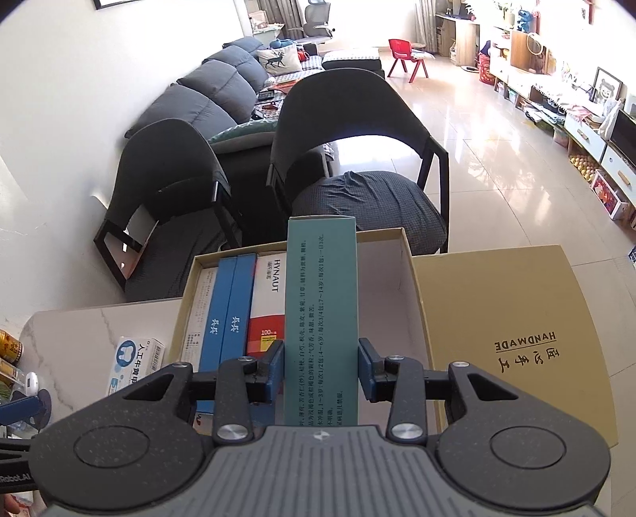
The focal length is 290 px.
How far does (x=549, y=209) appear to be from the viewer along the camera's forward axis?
1.39 meters

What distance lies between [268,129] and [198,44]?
1493 millimetres

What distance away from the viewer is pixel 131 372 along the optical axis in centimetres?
35.6

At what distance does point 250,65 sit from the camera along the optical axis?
197.6 cm

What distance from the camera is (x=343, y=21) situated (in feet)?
9.66

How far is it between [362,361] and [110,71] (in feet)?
4.86

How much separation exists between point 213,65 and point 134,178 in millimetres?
1262

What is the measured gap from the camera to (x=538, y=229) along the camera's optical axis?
1.33 m

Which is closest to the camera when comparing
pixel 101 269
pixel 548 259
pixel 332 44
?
pixel 548 259

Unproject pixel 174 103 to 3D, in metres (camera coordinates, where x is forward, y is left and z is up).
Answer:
(1.150, 0.716, 0.842)

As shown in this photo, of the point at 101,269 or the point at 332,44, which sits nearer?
the point at 101,269

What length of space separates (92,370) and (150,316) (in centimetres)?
16.5

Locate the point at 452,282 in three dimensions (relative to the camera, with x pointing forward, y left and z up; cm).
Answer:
(34.1, -16.1, -0.9)

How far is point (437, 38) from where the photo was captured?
10.347ft

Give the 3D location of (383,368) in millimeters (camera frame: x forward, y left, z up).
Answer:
(105, -23, -34)

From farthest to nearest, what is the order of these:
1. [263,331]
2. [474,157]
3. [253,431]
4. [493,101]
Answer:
[493,101]
[474,157]
[263,331]
[253,431]

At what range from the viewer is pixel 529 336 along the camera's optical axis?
0.918 ft

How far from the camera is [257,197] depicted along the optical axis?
1.06m

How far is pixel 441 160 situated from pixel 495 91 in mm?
2872

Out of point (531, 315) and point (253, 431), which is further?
point (531, 315)

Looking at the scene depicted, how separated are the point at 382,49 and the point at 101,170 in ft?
12.28

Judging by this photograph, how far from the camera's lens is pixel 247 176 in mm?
1021
